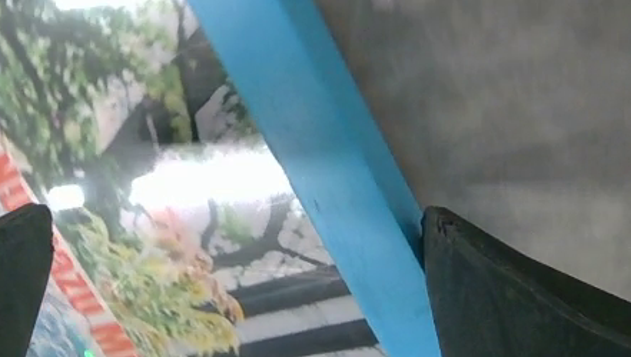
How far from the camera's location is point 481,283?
11.1 cm

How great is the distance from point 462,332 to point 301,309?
0.248 feet

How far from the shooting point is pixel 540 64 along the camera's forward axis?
0.15m

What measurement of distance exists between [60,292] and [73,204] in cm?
3.7

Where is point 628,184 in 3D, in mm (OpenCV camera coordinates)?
(75, 1, 157)

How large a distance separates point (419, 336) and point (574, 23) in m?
0.08

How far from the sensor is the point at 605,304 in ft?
0.30

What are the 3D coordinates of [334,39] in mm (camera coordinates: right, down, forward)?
(4, -35, 156)

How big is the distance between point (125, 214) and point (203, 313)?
0.133ft

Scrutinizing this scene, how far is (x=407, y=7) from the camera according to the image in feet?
0.49

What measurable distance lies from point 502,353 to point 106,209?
0.415 feet

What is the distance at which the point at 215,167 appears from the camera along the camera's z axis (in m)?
0.17

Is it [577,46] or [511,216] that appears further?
[511,216]

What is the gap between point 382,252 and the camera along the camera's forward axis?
153 mm

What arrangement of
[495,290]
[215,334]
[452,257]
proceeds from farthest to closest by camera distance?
[215,334], [452,257], [495,290]

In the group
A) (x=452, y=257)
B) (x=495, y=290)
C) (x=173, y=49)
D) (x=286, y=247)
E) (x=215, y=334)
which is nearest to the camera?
(x=495, y=290)

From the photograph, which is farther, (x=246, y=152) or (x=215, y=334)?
(x=215, y=334)

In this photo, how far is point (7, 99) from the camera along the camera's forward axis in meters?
0.17

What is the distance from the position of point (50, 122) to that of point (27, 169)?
0.81 inches

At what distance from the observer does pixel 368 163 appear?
5.72 inches

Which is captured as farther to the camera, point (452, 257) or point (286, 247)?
point (286, 247)

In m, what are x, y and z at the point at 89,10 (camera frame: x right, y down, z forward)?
(-0.058, -0.043, 0.153)

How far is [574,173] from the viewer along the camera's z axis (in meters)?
0.16
